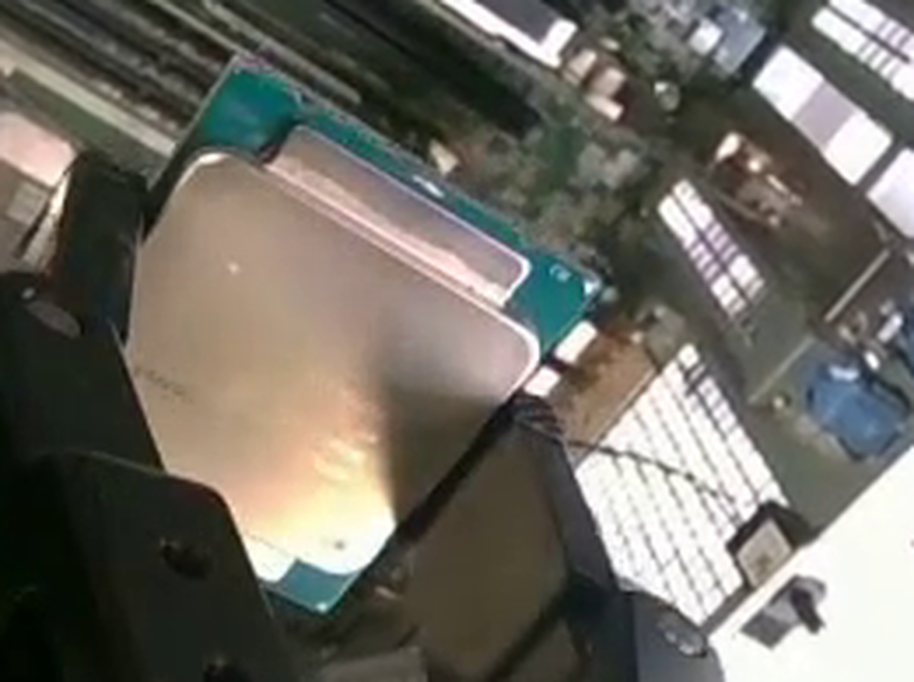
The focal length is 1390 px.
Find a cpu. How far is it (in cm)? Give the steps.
Position in the image: (330, 379)
Opposite edges: (155, 204), (458, 458)
Size in pixels = √((458 − 155)² + (458 − 204)²) = 395 px
Actual size ≈ 4.3 cm
Depth = focal length × actual size ÷ size in pixels = 1390 × 4.3 ÷ 395 = 15.1 cm
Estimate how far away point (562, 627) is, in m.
0.125
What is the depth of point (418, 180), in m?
0.139
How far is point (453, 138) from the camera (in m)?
0.383
